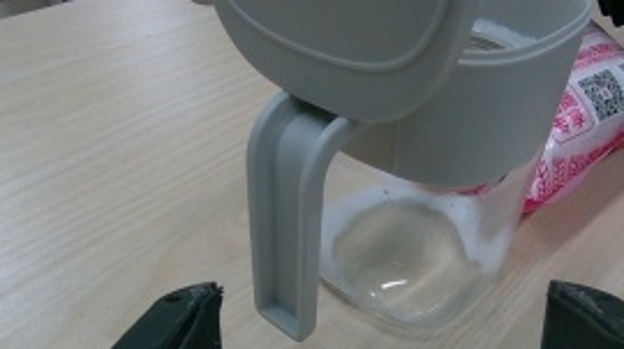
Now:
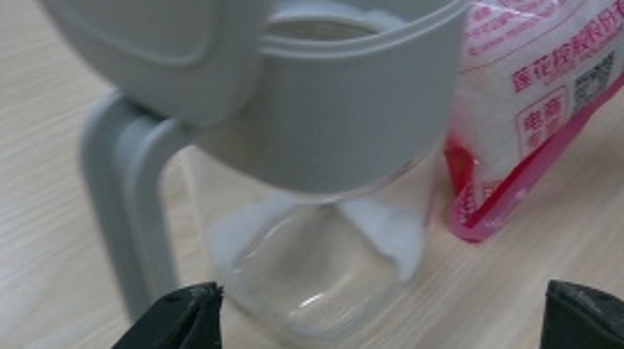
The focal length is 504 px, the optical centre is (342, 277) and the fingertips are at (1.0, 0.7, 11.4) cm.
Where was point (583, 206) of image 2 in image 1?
out of view
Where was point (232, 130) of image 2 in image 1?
[388, 128]
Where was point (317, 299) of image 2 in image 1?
[411, 288]
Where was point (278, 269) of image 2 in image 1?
[371, 259]
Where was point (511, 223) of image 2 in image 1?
[585, 220]
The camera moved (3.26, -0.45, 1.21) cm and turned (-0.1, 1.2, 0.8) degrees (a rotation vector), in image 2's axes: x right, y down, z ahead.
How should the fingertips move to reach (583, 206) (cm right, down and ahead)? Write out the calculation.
Same point in image 1: out of view, so can't triangulate
Estimated depth ≈ 23.7 cm
Right of the camera = (x − centre x) × depth ÷ focal length = (583 − 342) × 23.7 ÷ 504 = 11.3 cm
Down from the camera = (y − centre y) × depth ÷ focal length = (206 − 277) × 23.7 ÷ 504 = -3.3 cm
Offset = (right, down, depth) − fingertips = (11.3, -3.3, 23.7) − (1.0, 0.7, 11.4) = (10.3, -4.0, 12.3) cm
Would closing now pinch that exact spot? no
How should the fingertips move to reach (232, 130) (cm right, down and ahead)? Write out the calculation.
Same point in image 1: (388, 128)
Lens distortion: small
Without the rotation = (388, 128) rotated by (0.1, -1.2, -0.8) degrees = (375, 127)
Parallax in x = 375 − 232 = 143 px
Pixels from centre = 375 − 342 = 33 px
Depth = (focal length × move right − pixels from centre × move ahead) ÷ parallax = (504 × 3.26 − 33 × 1.21) ÷ 143 = (1643.04 − 39.93) ÷ 143 = 1603.11 ÷ 143 = 11.2 cm
Right of the camera = (x − centre x) × depth ÷ focal length = (232 − 342) × 11.2 ÷ 504 = -2.4 cm
Down from the camera = (y − centre y) × depth ÷ focal length = (130 − 277) × 11.2 ÷ 504 = -3.3 cm
Offset = (right, down, depth) − fingertips = (-2.4, -3.3, 11.2) − (1.0, 0.7, 11.4) = (-3.4, -4.0, -0.2) cm
Would closing now pinch that exact spot? no
